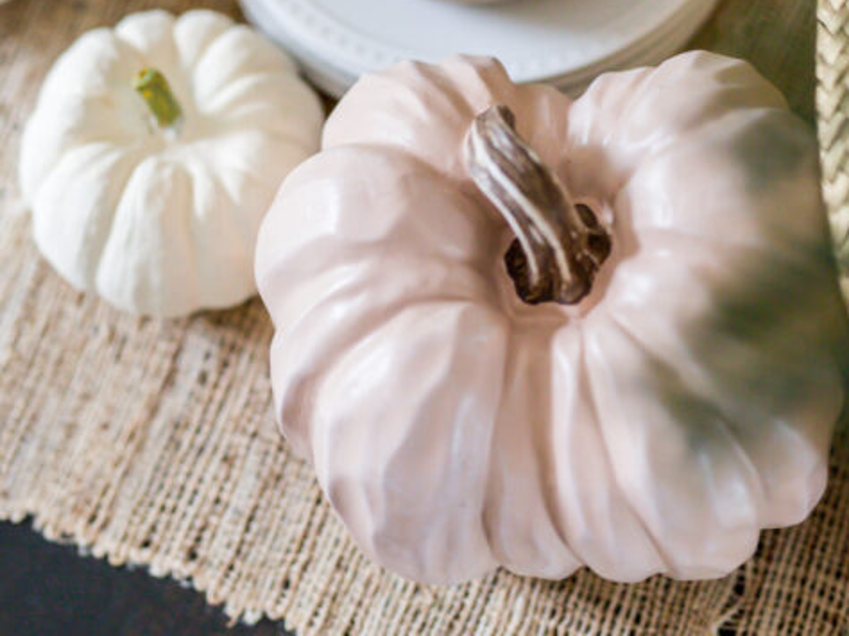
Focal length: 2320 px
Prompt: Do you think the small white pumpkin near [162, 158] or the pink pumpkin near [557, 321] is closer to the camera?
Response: The pink pumpkin

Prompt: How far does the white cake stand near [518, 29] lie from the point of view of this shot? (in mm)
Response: 767 millimeters

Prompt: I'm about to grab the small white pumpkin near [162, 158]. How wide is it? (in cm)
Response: 9.7 centimeters

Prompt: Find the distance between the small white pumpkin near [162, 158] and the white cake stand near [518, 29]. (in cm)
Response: 12.5 centimeters

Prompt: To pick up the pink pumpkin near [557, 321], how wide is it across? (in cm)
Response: 15.8 centimeters

